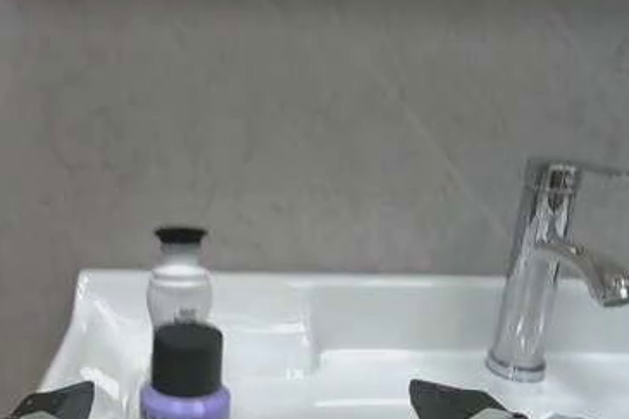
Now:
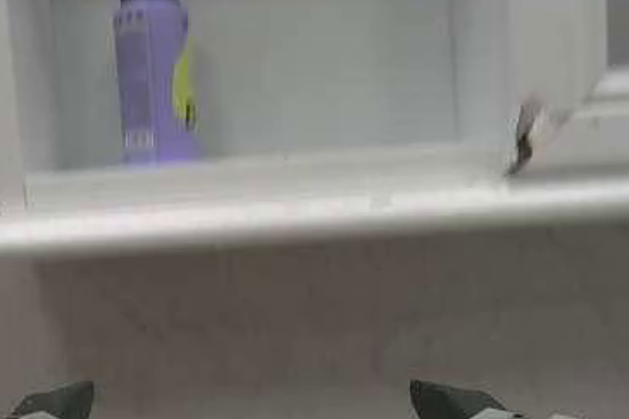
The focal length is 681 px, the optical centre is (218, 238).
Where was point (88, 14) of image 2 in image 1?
out of view
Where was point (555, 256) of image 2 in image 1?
out of view
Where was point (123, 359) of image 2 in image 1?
out of view
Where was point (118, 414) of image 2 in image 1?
[51, 12]
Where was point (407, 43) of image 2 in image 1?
out of view
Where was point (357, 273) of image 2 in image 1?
out of view
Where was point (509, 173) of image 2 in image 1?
out of view
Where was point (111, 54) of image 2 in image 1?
out of view
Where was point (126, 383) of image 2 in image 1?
out of view
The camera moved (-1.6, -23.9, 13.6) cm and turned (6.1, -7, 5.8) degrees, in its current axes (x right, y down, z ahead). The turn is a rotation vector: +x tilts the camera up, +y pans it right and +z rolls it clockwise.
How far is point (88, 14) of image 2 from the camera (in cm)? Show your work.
In image 1: out of view, so can't triangulate
Depth by eye ≈ 45.0 cm
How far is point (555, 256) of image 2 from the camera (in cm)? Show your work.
In image 1: out of view, so can't triangulate
Depth by eye ≈ 44.4 cm
